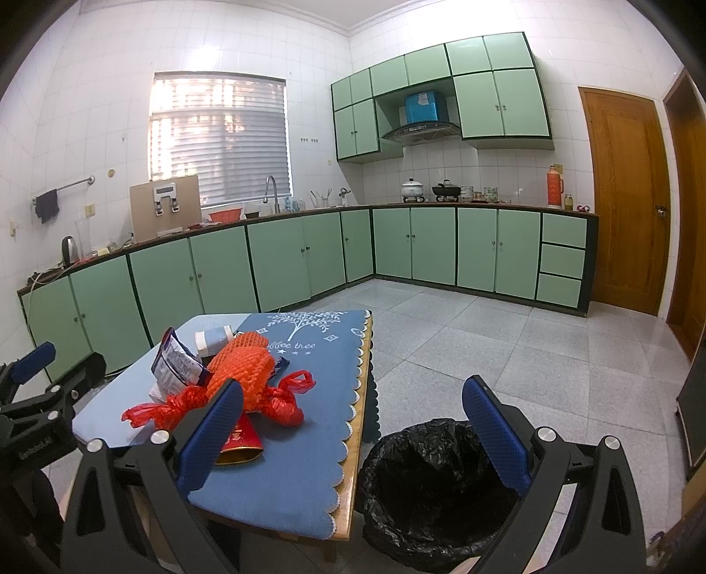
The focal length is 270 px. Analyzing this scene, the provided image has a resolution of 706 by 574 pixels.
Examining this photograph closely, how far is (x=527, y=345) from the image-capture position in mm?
1347

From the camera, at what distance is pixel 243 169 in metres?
2.17

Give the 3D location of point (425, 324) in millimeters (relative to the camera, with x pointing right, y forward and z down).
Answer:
(484, 1769, 163)

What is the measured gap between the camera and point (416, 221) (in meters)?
2.39

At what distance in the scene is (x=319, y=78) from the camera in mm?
2459

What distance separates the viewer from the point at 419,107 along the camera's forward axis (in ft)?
7.09

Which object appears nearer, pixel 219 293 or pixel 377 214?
pixel 219 293

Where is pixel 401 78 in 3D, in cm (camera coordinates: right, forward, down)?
(48.5, 200.2, -221.5)

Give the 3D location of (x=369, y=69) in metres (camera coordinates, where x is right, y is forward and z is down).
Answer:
(0.184, 2.170, -2.532)

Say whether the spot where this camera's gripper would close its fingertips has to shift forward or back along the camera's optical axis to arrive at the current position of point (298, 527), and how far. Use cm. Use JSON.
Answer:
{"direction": "forward", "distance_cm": 5.9}

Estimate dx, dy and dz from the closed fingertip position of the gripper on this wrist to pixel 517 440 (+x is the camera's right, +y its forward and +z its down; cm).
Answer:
(5.2, -6.2, 0.9)

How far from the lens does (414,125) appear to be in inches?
83.71

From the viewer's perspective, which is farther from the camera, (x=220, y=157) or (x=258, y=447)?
(x=220, y=157)

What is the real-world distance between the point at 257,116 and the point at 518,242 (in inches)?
104.17

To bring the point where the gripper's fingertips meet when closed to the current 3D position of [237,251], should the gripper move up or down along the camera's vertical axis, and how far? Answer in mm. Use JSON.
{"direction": "up", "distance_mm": 381}

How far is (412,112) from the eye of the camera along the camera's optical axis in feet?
7.32

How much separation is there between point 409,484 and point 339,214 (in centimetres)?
227.0

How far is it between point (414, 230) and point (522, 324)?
4.321 ft

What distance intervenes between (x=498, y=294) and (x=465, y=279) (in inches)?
12.92

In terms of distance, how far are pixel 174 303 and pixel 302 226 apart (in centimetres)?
117.5

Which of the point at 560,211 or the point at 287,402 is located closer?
the point at 287,402

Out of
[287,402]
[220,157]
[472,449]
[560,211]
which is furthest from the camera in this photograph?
[220,157]

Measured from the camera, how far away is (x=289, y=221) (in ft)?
6.72

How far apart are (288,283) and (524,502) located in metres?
2.20

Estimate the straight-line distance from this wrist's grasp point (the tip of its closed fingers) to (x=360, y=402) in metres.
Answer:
0.29

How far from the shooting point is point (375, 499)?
40.1 centimetres

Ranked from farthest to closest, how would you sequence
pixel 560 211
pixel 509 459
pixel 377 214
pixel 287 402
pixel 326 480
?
1. pixel 377 214
2. pixel 560 211
3. pixel 287 402
4. pixel 326 480
5. pixel 509 459
